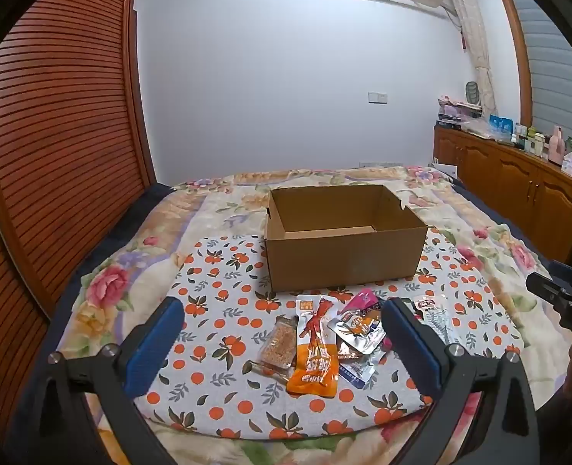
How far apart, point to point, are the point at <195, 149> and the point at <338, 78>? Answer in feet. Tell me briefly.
About 4.3 feet.

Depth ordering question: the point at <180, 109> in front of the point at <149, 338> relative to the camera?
Nope.

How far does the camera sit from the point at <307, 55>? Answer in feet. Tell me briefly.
Somewhere near 4.7 feet.

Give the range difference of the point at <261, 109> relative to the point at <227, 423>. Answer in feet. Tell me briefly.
About 4.7 feet further away.

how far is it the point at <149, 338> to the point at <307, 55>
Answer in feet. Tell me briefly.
About 6.5 feet apart.

